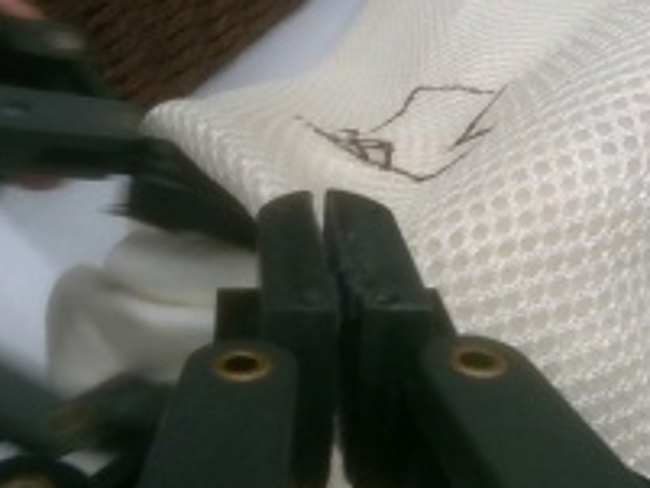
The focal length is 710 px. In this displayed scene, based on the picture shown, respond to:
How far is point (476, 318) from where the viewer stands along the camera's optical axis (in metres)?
0.137

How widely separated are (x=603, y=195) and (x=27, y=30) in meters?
0.128

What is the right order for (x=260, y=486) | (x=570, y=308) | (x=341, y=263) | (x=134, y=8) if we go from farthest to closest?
(x=134, y=8) → (x=570, y=308) → (x=341, y=263) → (x=260, y=486)

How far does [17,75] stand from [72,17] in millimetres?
103

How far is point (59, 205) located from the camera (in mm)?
299

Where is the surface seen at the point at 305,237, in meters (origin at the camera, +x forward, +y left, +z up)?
(0.113, 0.003, 0.001)

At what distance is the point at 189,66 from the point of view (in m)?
0.308

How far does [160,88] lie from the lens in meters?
0.301

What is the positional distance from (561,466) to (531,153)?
9.1 centimetres

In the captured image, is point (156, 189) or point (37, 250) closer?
point (156, 189)

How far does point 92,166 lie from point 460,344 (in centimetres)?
9.4

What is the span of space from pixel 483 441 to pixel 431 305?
26 mm

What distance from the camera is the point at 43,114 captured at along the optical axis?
0.458 feet

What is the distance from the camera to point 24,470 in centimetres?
7.0

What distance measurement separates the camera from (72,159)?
0.478ft

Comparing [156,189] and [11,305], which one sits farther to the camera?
[11,305]

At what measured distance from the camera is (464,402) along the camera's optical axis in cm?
8.1

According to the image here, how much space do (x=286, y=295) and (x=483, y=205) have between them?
62 mm

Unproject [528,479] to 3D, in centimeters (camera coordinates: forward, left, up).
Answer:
(7.0, -1.9, -2.2)

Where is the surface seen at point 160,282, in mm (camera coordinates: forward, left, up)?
(162, 39, -9)

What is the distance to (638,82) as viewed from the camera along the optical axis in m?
0.160

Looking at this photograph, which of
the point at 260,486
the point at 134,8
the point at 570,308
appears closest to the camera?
the point at 260,486

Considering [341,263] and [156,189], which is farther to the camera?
[156,189]
